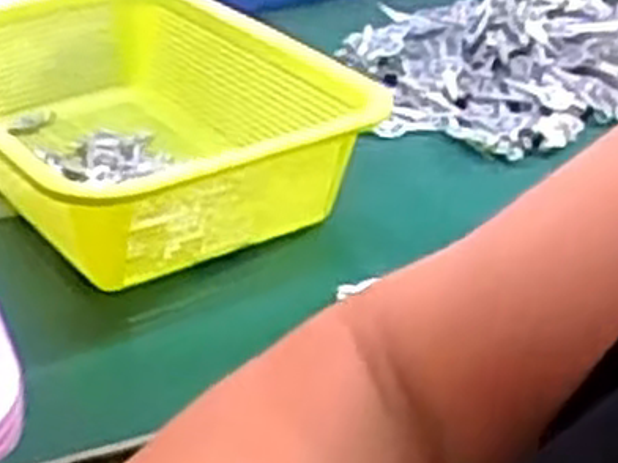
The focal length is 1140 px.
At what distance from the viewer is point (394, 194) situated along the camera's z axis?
0.664 metres

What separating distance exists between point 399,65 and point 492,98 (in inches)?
2.61

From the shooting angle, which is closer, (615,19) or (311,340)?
(311,340)

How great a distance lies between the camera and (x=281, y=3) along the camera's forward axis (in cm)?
94.9

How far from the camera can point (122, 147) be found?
664mm

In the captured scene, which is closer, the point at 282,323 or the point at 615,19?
the point at 282,323

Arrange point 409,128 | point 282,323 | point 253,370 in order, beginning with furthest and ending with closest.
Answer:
1. point 409,128
2. point 282,323
3. point 253,370

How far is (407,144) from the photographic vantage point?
28.32 inches

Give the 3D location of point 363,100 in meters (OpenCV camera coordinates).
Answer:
(0.027, -0.068, 0.604)

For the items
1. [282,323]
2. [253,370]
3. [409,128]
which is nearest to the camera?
[253,370]

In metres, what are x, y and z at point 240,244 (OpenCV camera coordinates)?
(-0.036, 0.007, 0.606)

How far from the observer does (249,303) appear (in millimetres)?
554

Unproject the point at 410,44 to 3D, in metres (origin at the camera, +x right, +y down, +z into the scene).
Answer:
(0.066, -0.125, 0.789)

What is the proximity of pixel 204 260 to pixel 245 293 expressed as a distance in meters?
0.040

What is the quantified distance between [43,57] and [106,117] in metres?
0.057

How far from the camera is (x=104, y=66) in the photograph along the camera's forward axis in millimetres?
749

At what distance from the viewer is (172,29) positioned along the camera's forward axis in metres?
0.721

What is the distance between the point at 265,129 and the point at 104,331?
0.190 m

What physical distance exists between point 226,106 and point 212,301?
0.593 ft

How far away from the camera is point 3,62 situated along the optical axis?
2.380 ft

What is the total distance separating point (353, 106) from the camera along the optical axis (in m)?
0.608

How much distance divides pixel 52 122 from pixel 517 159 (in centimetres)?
28.6

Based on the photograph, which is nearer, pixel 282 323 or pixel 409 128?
pixel 282 323
